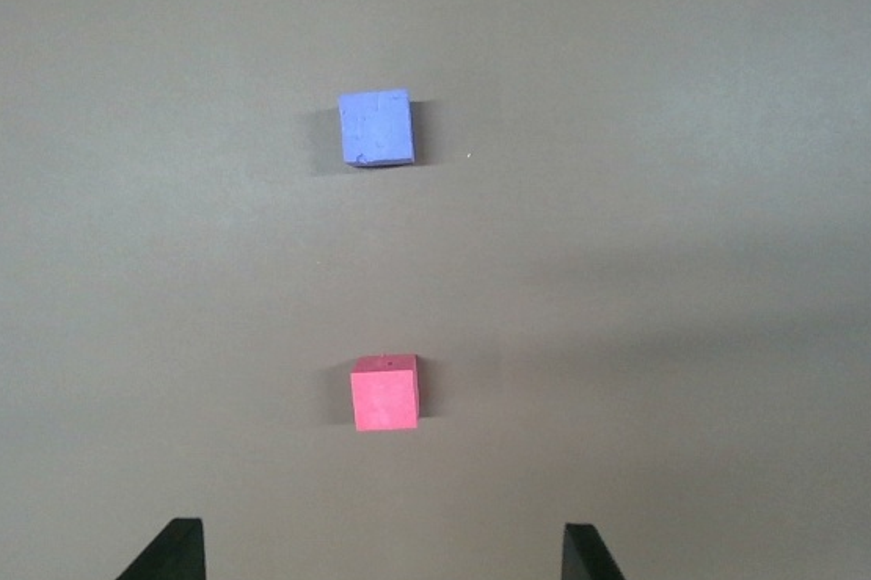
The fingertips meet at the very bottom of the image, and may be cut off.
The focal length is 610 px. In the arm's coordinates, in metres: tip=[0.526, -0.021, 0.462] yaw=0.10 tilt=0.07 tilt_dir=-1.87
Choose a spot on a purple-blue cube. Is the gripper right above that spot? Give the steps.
Purple-blue cube: at (377, 140)
Where the gripper would land: (425, 317)
Error right in the image ~ -0.038 m
Error up in the image ~ 0.169 m
Image right, in the arm's axes = (cos(yaw), sin(yaw)) = (cos(0.10), sin(0.10)) = (0.995, 0.100)
Image up, in the arm's axes = (-sin(yaw), cos(yaw)) = (-0.100, 0.995)
Move = error right * image right + error up * image up = -0.038 * (0.995, 0.100) + 0.169 * (-0.100, 0.995) = (-0.055, 0.164) m
Goal = tip + move = (0.526, -0.021) + (-0.055, 0.164) = (0.471, 0.143) m
Distance to move = sqrt((-0.055)**2 + 0.164**2) = 0.173 m
Lined up (within 0.02 m)? 0.173 >= 0.02, so no
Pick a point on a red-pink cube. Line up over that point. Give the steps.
Red-pink cube: at (383, 380)
Where the gripper would land: (425, 317)
Error right in the image ~ -0.040 m
Error up in the image ~ -0.051 m
Image right, in the arm's axes = (cos(yaw), sin(yaw)) = (cos(0.10), sin(0.10)) = (0.995, 0.100)
Image up, in the arm's axes = (-sin(yaw), cos(yaw)) = (-0.100, 0.995)
Move = error right * image right + error up * image up = -0.040 * (0.995, 0.100) + (-0.051) * (-0.100, 0.995) = (-0.035, -0.055) m
Goal = tip + move = (0.526, -0.021) + (-0.035, -0.055) = (0.491, -0.076) m
Distance to move = sqrt((-0.035)**2 + (-0.055)**2) = 0.065 m
Already lined up (within 0.02 m)? 0.065 >= 0.02, so no
